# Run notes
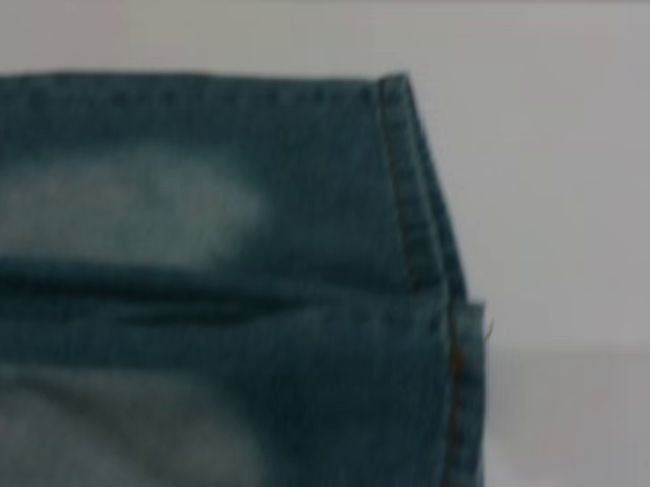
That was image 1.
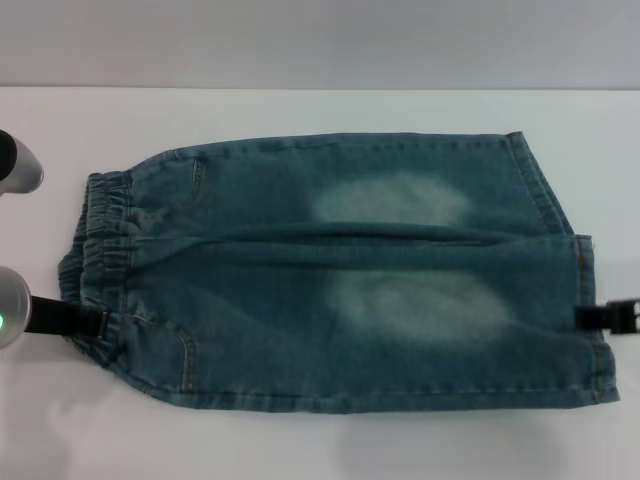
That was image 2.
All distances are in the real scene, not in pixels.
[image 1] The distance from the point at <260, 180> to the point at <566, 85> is 19 centimeters.
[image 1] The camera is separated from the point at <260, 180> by 33 centimeters.
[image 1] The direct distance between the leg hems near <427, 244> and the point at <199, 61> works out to 20 centimeters.
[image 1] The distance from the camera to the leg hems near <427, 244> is 31 centimeters.
